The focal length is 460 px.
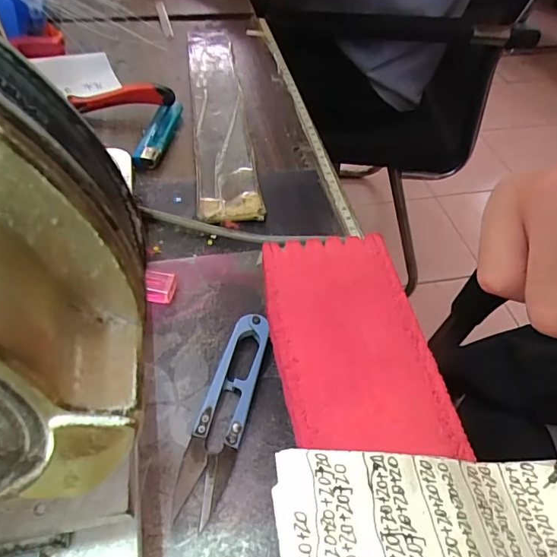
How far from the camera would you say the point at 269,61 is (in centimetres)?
44.7

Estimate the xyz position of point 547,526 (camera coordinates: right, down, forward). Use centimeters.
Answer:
(8.0, 7.4, 13.8)

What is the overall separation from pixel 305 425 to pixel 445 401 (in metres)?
0.066

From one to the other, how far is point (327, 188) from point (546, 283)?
0.682 ft

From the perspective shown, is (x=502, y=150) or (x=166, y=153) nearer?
(x=166, y=153)

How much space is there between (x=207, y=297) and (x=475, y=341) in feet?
0.835

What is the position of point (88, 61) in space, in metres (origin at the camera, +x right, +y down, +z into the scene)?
(-0.160, -0.182, 0.390)

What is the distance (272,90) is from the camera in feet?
1.373

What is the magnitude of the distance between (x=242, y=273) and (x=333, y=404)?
4.35 inches

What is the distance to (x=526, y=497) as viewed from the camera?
14.2 centimetres

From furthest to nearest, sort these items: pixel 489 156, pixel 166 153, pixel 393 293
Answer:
pixel 489 156, pixel 166 153, pixel 393 293

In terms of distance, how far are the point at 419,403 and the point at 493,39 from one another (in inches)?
22.79

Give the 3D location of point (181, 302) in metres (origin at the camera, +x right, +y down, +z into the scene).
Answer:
(-0.055, 0.014, 0.266)

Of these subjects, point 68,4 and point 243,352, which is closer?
point 243,352

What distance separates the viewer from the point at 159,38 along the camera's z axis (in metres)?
0.452

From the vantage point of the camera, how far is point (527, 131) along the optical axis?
149.3 cm

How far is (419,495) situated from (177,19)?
0.501 meters

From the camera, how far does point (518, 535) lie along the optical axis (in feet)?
0.436

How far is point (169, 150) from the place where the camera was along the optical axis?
0.356 m

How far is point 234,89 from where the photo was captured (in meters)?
0.397

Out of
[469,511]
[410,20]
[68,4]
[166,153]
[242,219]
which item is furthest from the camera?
[410,20]

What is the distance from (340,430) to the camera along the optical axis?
197 millimetres

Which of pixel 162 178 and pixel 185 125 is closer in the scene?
pixel 162 178
